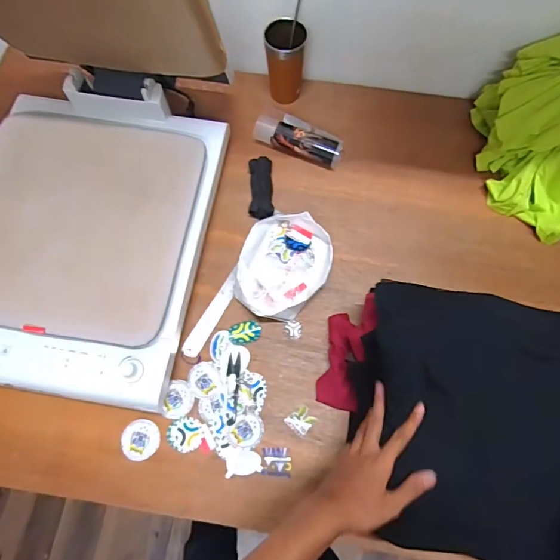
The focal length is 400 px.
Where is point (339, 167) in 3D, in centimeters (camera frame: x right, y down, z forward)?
(12.2, -23.2, 83.2)

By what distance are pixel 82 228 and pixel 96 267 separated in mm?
79

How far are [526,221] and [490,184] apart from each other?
0.324 ft

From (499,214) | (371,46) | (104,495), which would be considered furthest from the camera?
(371,46)

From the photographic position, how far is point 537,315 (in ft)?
1.99

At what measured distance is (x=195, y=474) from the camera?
2.167ft

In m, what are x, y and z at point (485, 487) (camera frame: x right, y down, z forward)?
(0.292, 0.295, 0.574)

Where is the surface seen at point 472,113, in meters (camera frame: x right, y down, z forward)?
(0.415, -0.358, 0.870)

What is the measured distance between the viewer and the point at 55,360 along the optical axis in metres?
0.64

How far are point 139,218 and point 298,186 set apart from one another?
318mm

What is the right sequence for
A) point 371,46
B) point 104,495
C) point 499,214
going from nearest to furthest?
point 104,495
point 499,214
point 371,46

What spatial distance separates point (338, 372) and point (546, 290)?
42.3 centimetres

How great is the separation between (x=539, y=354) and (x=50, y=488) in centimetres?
79.7

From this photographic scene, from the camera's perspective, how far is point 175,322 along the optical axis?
2.228ft

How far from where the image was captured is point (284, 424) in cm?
68.3

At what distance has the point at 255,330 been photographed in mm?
723

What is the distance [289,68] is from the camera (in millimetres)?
822

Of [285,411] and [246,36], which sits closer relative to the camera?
[285,411]

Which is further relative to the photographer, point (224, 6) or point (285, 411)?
point (224, 6)

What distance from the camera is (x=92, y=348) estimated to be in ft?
2.14

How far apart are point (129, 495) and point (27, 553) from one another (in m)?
1.02

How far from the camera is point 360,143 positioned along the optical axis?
90.8 cm

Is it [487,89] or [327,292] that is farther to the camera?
[487,89]
